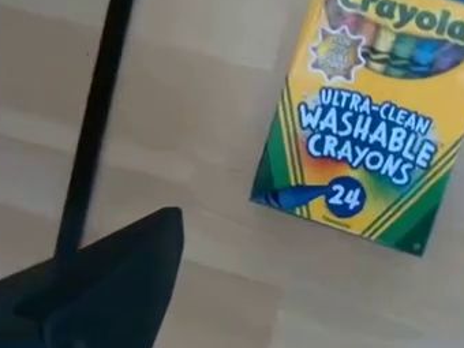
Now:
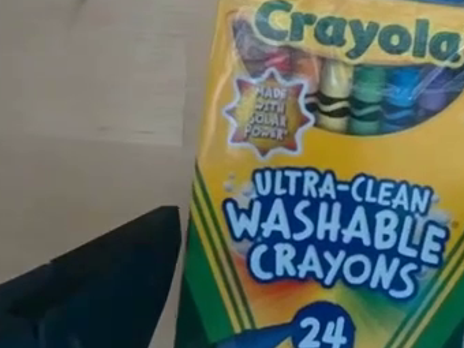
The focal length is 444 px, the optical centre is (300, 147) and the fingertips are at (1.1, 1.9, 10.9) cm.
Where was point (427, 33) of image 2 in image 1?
[448, 20]
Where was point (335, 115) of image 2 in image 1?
[378, 62]
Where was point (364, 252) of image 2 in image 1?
[380, 150]
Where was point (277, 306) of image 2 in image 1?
[320, 173]
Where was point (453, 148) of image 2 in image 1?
[450, 96]
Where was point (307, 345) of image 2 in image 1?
[334, 202]
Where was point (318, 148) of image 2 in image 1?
[364, 80]
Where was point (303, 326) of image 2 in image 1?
[334, 189]
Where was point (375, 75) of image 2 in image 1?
[409, 41]
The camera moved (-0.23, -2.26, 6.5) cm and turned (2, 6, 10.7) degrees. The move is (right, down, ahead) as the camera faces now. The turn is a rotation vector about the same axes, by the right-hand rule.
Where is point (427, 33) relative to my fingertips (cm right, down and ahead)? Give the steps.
Match in image 1: (448, 20)
Lens distortion: small
Corrected for the turn = (448, 20) rotated by (-2, -6, -10.7) degrees = (373, 20)
Parallax in x = 373 - 427 = -54 px
Pixels from centre = 373 - 300 = 73 px
Depth = (focal length * move right - pixels from centre * move ahead) / parallax = (444 * (-0.23) - 73 * 6.5) / (-54) = (-102.12 - 474.5) / (-54) = -576.62 / (-54) = 10.7 cm
Right of the camera = (x - centre x) * depth / focal length = (427 - 300) * 10.7 / 444 = 3.1 cm
Down from the camera = (y - centre y) * depth / focal length = (33 - 147) * 10.7 / 444 = -2.7 cm
Offset = (right, down, depth) - fingertips = (3.1, -2.7, 10.7) - (1.1, 1.9, 10.9) = (2.0, -4.6, -0.2) cm
Is that point where the fingertips would close? no
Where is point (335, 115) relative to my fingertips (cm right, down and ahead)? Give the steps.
Match in image 1: (378, 62)
Lens distortion: small
Corrected for the turn = (378, 62) rotated by (-2, -6, -10.7) degrees = (315, 70)
Parallax in y = 70 - 115 = -45 px
Pixels from centre = 70 - 147 = -77 px
Depth = (focal length * move down - pixels from centre * move ahead) / parallax = (444 * (-2.26) - (-77) * 6.5) / (-45) = (-1003.44 - (-500.5)) / (-45) = -502.94 / (-45) = 11.2 cm
Right of the camera = (x - centre x) * depth / focal length = (335 - 300) * 11.2 / 444 = 0.9 cm
Down from the camera = (y - centre y) * depth / focal length = (115 - 147) * 11.2 / 444 = -0.8 cm
Offset = (right, down, depth) - fingertips = (0.9, -0.8, 11.2) - (1.1, 1.9, 10.9) = (-0.2, -2.7, 0.3) cm
Is that point where the fingertips would close? no
